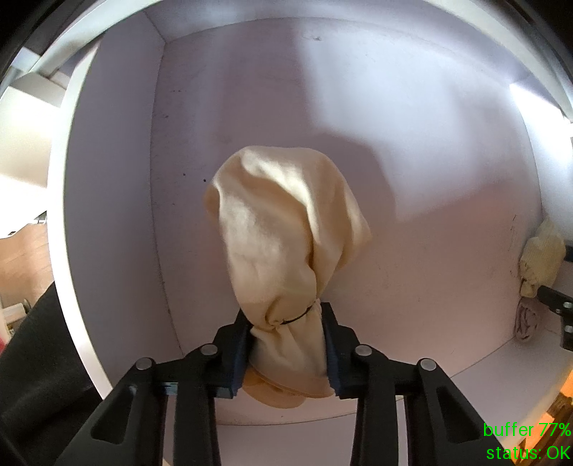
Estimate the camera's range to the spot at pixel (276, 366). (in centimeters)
9.1
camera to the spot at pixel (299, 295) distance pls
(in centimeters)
9.7
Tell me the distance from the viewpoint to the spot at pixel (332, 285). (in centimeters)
14.4
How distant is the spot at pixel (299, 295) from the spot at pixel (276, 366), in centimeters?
3.5
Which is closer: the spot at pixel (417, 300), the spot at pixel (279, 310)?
spot at pixel (279, 310)
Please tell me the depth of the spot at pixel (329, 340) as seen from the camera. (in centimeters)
9.0
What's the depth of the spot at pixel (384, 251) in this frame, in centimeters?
14.0
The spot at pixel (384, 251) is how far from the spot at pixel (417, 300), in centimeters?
5.1
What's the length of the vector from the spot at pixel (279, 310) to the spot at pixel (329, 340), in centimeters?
2.6
